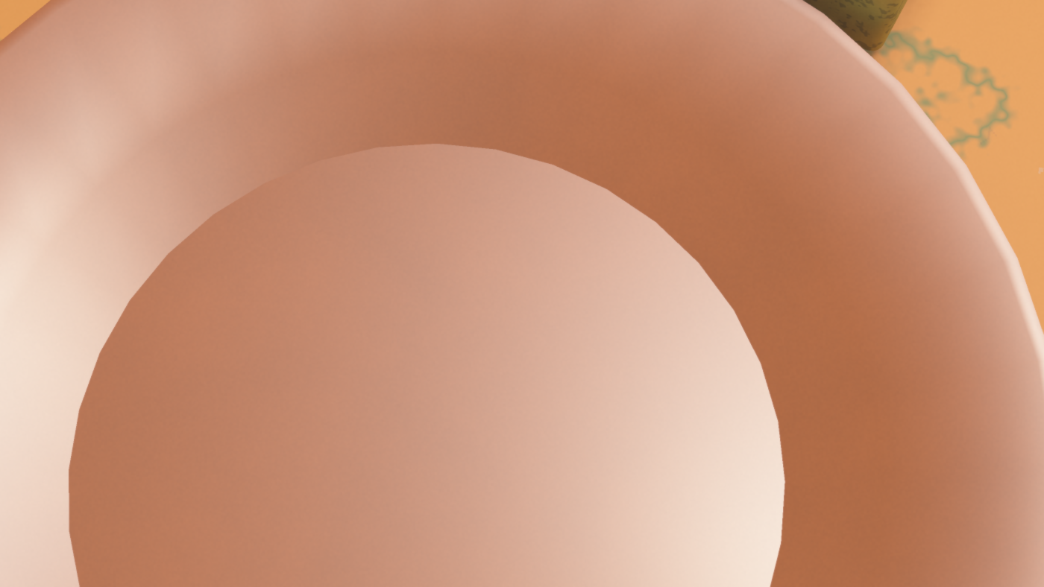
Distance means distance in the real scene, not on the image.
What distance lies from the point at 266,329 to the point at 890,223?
5.11 inches

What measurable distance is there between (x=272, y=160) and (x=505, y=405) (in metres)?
0.073

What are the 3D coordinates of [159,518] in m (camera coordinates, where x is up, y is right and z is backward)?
(-0.045, -0.073, -0.419)

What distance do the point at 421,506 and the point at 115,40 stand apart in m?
0.117

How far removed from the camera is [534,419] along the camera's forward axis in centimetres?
42.6

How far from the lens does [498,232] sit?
43.9 cm

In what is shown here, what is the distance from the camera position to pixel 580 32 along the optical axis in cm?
44.4

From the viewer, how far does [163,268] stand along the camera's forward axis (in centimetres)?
43.6

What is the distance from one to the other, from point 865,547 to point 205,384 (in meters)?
0.137

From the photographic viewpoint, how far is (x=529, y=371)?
430 millimetres

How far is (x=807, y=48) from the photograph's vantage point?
436 mm

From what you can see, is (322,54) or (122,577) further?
(322,54)

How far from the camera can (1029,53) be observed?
457 millimetres

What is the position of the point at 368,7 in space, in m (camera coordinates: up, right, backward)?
(0.061, -0.033, -0.444)

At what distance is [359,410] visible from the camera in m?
0.427

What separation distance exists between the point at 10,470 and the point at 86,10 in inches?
3.81

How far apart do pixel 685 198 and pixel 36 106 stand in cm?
13.6

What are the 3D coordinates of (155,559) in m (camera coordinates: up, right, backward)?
(-0.053, -0.073, -0.417)

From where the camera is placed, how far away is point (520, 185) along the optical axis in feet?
1.451
